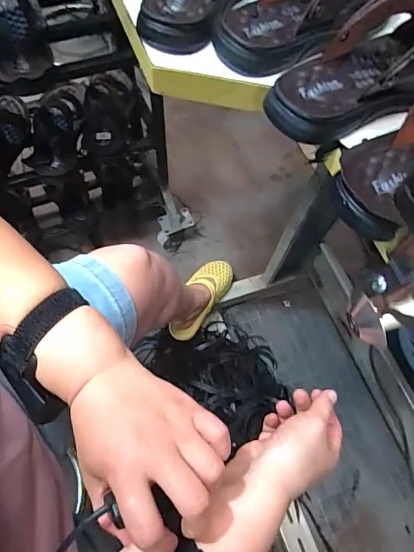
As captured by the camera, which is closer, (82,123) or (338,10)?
(338,10)

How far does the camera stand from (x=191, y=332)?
1.022 m

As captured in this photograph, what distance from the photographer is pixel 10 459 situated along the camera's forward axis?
35.8 centimetres

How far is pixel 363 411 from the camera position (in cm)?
100.0

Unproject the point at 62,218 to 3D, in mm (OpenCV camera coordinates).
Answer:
(-391, -151, 1074)

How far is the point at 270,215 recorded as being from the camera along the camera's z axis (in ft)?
4.007

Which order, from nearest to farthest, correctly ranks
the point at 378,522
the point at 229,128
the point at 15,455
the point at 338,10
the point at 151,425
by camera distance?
1. the point at 151,425
2. the point at 15,455
3. the point at 338,10
4. the point at 378,522
5. the point at 229,128

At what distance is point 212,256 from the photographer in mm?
1187

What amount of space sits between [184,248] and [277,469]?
36.45 inches

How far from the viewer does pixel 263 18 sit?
49.6 cm

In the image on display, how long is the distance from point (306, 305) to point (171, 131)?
733 millimetres

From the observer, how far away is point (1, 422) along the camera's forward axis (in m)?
0.379

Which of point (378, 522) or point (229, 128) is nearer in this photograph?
point (378, 522)

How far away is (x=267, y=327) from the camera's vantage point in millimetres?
1125

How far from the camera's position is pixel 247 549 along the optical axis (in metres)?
0.262

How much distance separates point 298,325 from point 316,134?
2.534ft

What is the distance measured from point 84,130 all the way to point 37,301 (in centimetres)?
75.2

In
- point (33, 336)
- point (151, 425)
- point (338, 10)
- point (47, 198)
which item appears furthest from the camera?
point (47, 198)

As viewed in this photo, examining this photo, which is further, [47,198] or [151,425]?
[47,198]

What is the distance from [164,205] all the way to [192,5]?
25.89 inches

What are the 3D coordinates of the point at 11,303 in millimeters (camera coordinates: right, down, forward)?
(-144, 21, 289)

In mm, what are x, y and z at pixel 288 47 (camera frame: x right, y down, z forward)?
(94, -263, 481)

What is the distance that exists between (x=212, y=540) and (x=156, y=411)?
91 mm
